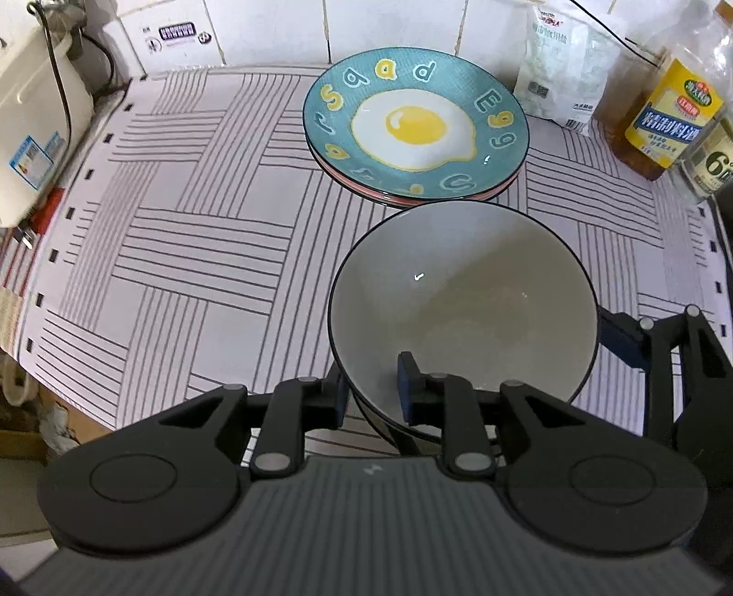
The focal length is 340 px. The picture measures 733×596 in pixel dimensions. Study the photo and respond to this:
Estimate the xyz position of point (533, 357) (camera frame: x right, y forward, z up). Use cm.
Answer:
(8.1, 15.2, -3.5)

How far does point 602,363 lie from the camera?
0.246 m

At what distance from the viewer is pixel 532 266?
0.524ft

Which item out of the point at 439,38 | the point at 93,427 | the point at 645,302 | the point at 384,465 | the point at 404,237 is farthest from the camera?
the point at 439,38

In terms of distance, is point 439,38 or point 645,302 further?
point 439,38

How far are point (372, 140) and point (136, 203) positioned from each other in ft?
0.848

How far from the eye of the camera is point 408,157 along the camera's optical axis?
0.285 meters

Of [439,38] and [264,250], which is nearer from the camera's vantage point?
[264,250]

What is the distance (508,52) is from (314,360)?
0.392 meters

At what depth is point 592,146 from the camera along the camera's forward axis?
0.329 m

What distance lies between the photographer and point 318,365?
0.822 ft

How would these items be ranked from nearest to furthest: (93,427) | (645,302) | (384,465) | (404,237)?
(384,465)
(404,237)
(93,427)
(645,302)

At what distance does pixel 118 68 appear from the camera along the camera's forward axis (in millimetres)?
360

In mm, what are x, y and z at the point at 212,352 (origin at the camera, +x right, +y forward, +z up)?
(-126, 253, -53)

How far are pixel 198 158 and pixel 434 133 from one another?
24.4 centimetres

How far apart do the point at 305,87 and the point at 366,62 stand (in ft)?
0.279

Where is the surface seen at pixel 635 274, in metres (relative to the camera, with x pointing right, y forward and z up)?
(0.273, 0.275, 0.011)

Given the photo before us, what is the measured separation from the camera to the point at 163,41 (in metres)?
0.327

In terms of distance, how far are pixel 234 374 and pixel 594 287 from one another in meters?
0.322

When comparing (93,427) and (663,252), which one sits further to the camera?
(663,252)

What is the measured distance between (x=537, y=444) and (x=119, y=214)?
0.407 meters

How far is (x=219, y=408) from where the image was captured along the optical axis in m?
0.076

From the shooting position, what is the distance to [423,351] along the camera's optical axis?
166 millimetres
